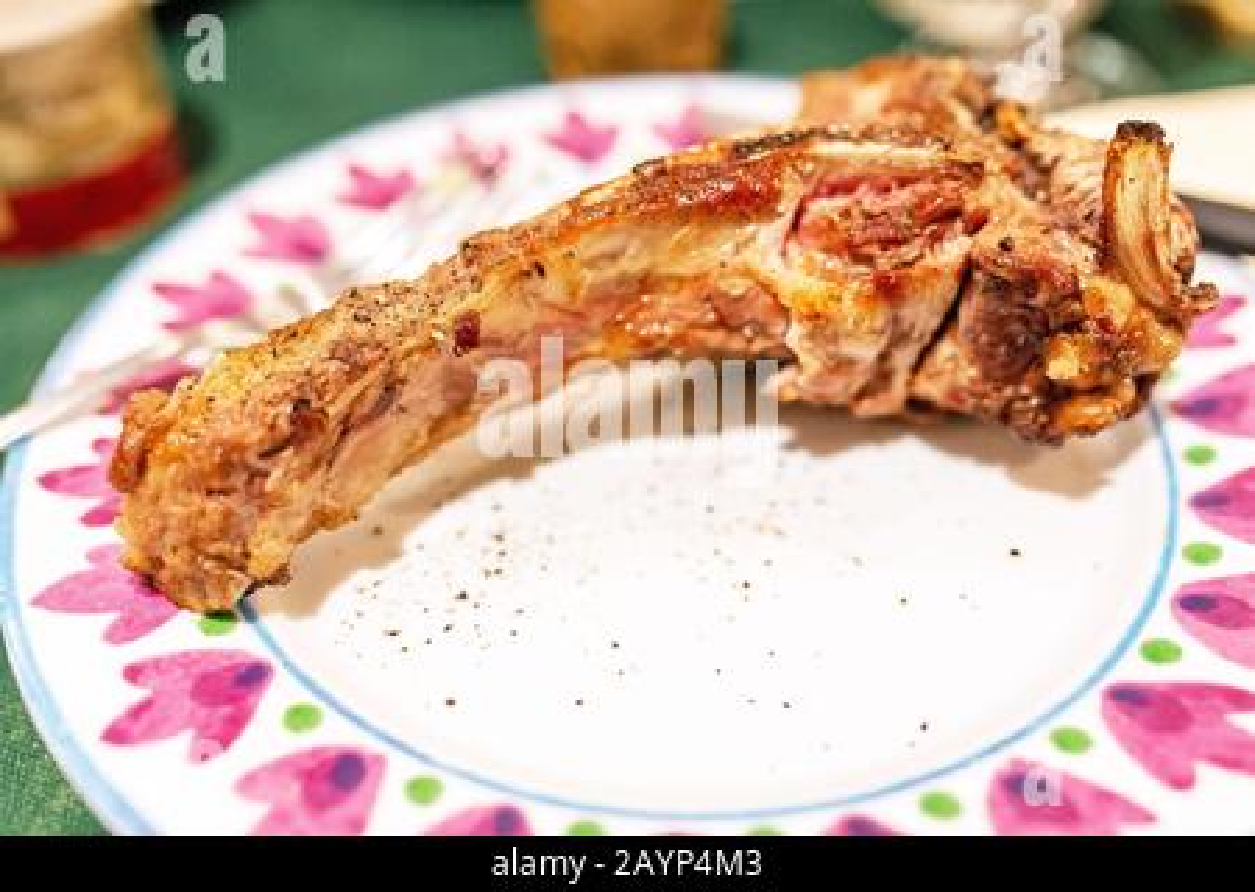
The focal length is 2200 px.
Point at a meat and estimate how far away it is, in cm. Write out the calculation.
Pixel: (698, 282)
Endpoints: (112, 466), (1175, 207)
Size in pixels = √((1175 - 112)² + (466 - 207)²) = 1094 px
Physical size ≈ 19.0 cm
Distance from the camera = focal length · physical size / size in pixels = 2200 · 19.0 / 1094 = 38.2 cm
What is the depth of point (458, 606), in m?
0.385
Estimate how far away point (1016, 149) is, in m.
0.407
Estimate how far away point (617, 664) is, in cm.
37.4
